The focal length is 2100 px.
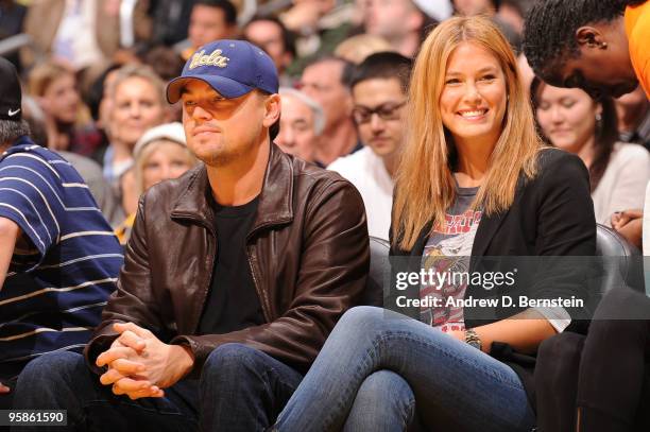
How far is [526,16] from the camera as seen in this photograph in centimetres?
636

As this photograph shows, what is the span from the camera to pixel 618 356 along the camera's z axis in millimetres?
4762

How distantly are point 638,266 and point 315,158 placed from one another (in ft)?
15.3

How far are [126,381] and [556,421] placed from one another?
117 cm

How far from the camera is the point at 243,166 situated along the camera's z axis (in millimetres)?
6297

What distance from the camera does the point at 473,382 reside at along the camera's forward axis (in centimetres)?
529

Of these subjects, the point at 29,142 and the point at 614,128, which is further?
the point at 614,128

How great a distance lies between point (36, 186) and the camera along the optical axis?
6.10m

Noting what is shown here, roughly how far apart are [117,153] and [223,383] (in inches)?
250

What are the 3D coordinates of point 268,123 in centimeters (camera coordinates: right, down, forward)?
(-17, -28, 637)

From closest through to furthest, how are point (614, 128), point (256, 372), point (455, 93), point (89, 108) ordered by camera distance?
point (256, 372) → point (455, 93) → point (614, 128) → point (89, 108)

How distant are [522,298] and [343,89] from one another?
17.4 ft

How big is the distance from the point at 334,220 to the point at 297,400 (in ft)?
3.05

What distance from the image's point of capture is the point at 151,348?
5.50 metres

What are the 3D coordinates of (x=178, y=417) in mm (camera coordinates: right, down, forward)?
(-414, 572, 5949)

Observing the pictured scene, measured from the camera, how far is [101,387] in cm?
584

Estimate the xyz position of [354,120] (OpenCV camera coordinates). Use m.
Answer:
(0.14, -0.45, 9.81)

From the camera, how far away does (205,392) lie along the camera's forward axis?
5.22 m

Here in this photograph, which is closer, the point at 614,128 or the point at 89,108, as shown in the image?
the point at 614,128

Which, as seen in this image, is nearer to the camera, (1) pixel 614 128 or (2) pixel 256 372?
(2) pixel 256 372

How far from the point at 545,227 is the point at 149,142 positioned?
410 cm

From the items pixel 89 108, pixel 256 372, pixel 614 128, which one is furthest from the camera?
pixel 89 108

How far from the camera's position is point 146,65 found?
12172 millimetres
